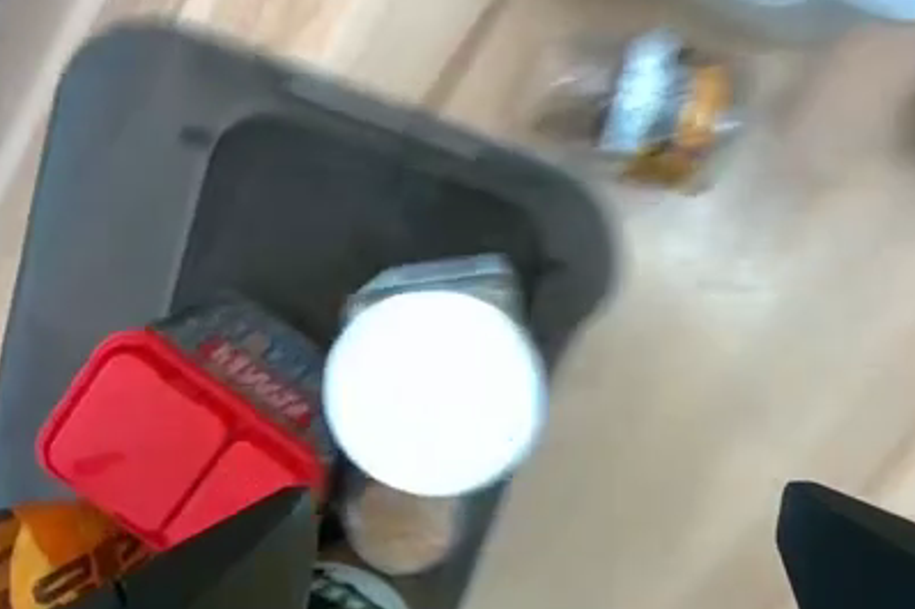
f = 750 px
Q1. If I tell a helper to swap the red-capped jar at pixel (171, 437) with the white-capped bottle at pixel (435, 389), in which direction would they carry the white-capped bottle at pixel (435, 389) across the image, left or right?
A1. left

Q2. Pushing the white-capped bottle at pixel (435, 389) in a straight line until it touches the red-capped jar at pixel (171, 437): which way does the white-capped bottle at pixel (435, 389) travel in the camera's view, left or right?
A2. left

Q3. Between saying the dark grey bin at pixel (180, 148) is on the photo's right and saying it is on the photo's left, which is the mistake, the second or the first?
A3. the first

